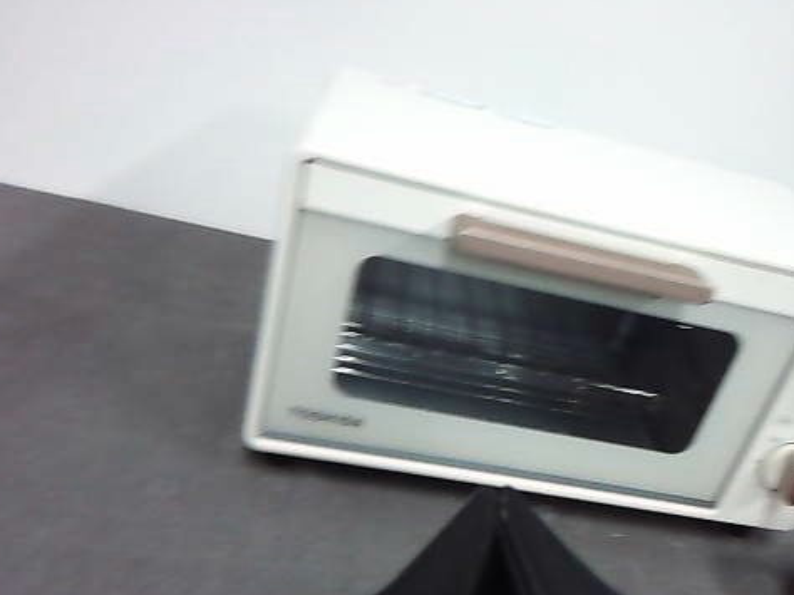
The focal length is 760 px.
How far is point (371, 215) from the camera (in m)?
0.37
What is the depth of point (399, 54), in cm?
65.9
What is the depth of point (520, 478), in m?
0.47
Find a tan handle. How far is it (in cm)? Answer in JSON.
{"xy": [479, 238], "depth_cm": 35.0}
